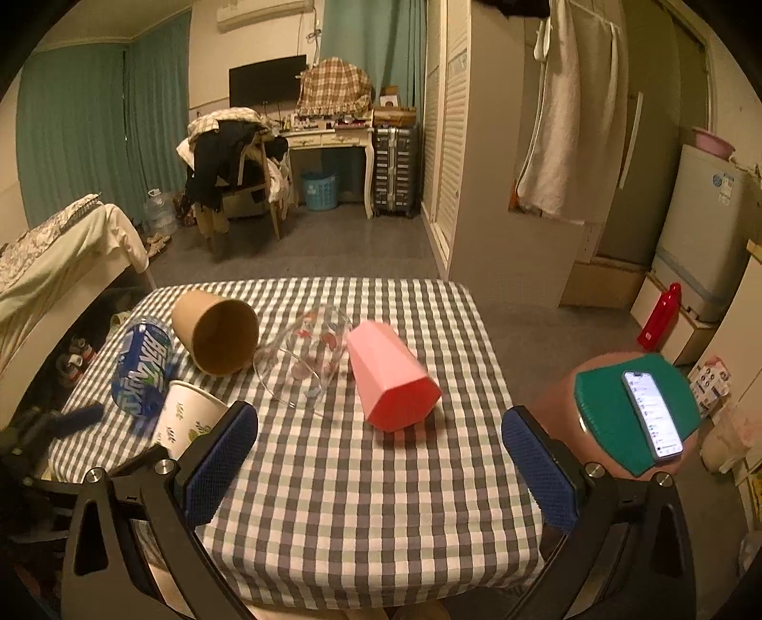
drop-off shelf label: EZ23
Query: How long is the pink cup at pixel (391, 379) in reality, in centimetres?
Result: 10.7 centimeters
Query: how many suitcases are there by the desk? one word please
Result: one
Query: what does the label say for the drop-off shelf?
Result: the drop-off shelf label is EZ23.
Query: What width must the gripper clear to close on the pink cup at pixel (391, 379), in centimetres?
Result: 5.7 centimeters
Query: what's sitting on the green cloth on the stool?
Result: a phone
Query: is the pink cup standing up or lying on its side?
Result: the pink cup is lying on its side.
